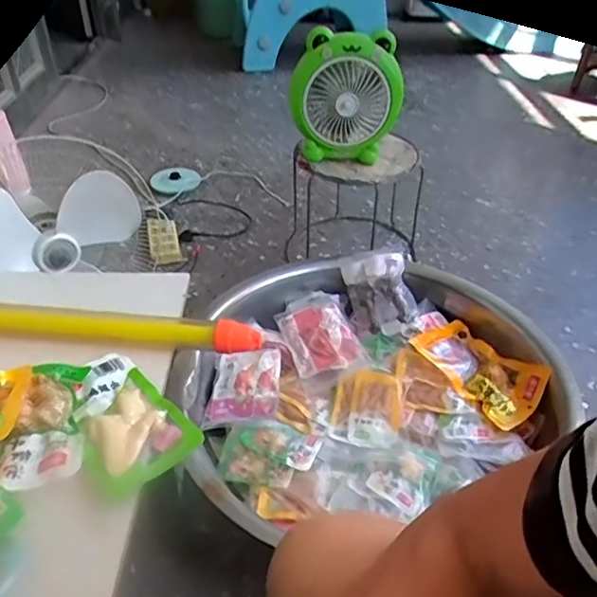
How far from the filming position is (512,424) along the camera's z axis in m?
0.91

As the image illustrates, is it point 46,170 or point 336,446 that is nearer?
point 336,446

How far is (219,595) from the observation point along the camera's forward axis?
2.633ft

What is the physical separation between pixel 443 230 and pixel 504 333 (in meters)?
0.51

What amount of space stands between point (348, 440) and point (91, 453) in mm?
553

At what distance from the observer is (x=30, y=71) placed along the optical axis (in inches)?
83.99

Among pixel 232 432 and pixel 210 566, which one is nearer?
pixel 210 566

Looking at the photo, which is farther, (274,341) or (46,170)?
(46,170)

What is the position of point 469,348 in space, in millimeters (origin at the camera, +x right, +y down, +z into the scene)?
(326, 95, 1050)

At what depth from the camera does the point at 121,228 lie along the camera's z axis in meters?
1.08

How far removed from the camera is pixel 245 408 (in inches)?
37.27

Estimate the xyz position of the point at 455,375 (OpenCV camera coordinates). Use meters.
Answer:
(0.280, 0.138, 0.984)

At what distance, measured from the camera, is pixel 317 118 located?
1.25 metres

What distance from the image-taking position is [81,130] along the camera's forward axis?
2.02 m

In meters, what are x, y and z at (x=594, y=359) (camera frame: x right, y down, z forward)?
(0.629, 0.130, 1.171)

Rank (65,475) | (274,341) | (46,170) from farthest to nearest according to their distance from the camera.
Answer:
(46,170) > (274,341) > (65,475)

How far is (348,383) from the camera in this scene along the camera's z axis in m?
0.97

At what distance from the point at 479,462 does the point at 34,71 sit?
2.17m

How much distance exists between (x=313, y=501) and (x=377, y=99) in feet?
2.80

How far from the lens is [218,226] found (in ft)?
5.20

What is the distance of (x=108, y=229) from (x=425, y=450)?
0.71 m

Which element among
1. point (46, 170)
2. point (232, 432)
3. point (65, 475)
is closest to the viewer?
point (65, 475)

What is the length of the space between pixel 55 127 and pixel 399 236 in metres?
1.39
